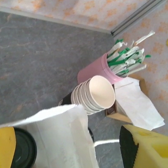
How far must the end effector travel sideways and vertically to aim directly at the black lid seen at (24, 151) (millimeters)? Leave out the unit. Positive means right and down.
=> [-74, +184]
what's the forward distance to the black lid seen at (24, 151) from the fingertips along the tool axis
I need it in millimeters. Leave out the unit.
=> 135
